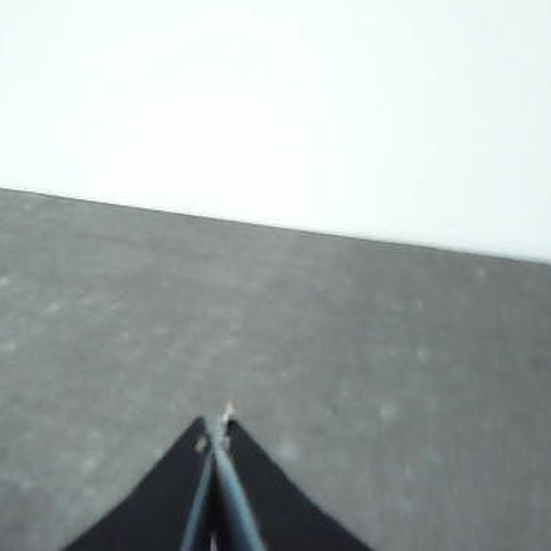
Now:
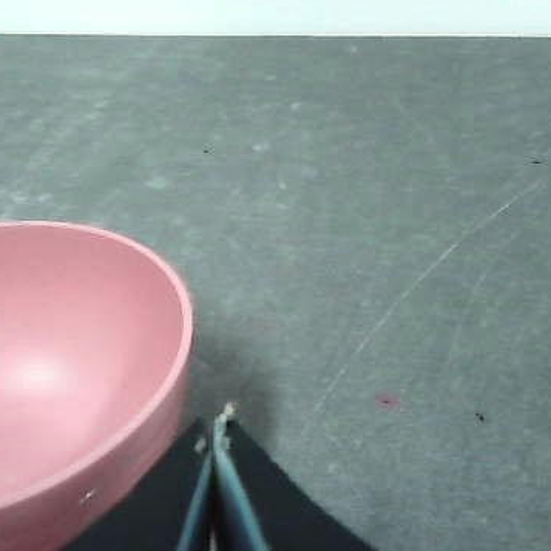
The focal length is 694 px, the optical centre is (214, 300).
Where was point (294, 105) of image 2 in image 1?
[421, 353]
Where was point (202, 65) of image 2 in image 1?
[332, 279]
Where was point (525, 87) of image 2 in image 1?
out of view
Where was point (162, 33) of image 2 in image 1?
[294, 224]
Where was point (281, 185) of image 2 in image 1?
[409, 476]
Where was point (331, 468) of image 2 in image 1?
out of view
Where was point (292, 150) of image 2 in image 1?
[420, 423]
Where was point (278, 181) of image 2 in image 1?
[406, 468]
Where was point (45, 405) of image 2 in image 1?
out of view
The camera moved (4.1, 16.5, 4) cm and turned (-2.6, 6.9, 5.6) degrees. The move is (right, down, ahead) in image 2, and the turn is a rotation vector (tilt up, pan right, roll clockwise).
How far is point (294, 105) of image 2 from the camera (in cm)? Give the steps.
Same point in image 1: (421, 353)
Lens distortion: small
Corrected for the turn = (421, 353) rotated by (2.6, -6.9, -5.6) degrees = (335, 305)
Disparity in y = 305 - 105 = 200 px
Pixels from centre = 305 - 300 = 5 px
Depth = (focal length * move down - pixels from centre * move ahead) / disparity = (694 * 16.5 - 5 * 4) / 200 = (11451 - 20) / 200 = 11431 / 200 = 57.2 cm
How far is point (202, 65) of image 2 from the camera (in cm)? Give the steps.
Same point in image 1: (332, 279)
Lens distortion: small
Corrected for the turn = (332, 279) rotated by (2.6, -6.9, -5.6) degrees = (244, 241)
Disparity in y = 241 - 65 = 176 px
Pixels from centre = 241 - 300 = -59 px
Depth = (focal length * move down - pixels from centre * move ahead) / disparity = (694 * 16.5 - (-59) * 4) / 176 = (11451 - (-236)) / 176 = 11687 / 176 = 66.4 cm
